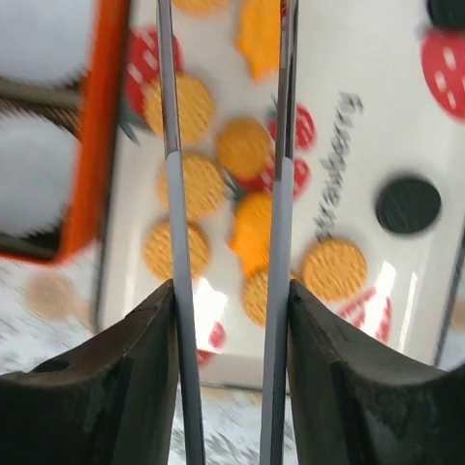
Operator: Which direction, right or left, would the cookie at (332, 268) travel in this view if relocated farther from the gripper on the same side?
Robot: right
Operator: Starting at the middle of the photo, does the path to the cookie head towards or away from the right border?
Robot: towards
